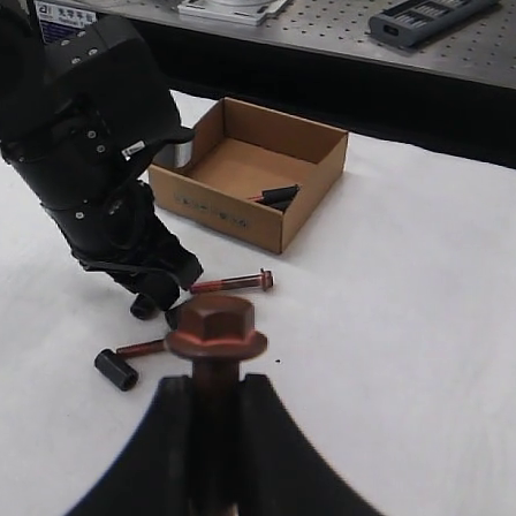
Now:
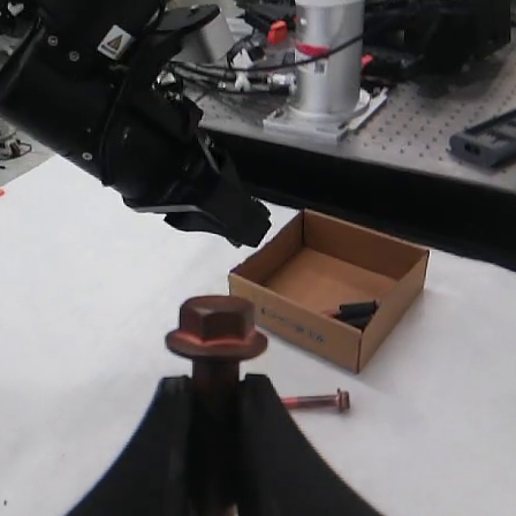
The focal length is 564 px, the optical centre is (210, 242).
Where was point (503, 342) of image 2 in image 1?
[417, 217]
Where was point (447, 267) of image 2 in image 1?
[366, 149]
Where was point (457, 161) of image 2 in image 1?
[376, 43]
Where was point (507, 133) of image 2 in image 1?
[425, 13]
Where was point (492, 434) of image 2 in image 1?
[405, 300]
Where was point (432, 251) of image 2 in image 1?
[351, 134]
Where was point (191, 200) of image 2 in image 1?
moved
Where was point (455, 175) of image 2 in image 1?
[375, 57]
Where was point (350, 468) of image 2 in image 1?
[274, 341]
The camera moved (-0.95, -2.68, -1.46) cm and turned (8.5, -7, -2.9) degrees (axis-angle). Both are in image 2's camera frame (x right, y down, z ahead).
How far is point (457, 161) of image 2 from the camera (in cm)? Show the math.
Same point in image 1: (376, 43)
Lens distortion: small
With the camera's turn undone = (376, 43) rotated by (-8.5, 7, 2.9) degrees = (454, 137)
Shift in y = 137 - 161 = -24 px
Pixels from centre = 137 - 242 = -105 px
Depth = (focal length * move down - pixels from centre * move ahead) / shift = (564 * (-2.68) - (-105) * (-1.46)) / (-24) = (-1511.52 - 153.3) / (-24) = -1664.82 / (-24) = 69.4 cm
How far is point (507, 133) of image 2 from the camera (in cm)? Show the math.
Same point in image 1: (425, 13)
Lens distortion: small
With the camera's turn undone = (425, 13) rotated by (-8.5, 7, 2.9) degrees = (505, 109)
Shift in y = 109 - 133 = -24 px
Pixels from centre = 109 - 242 = -133 px
Depth = (focal length * move down - pixels from centre * move ahead) / shift = (564 * (-2.68) - (-133) * (-1.46)) / (-24) = (-1511.52 - 194.18) / (-24) = -1705.7 / (-24) = 71.1 cm
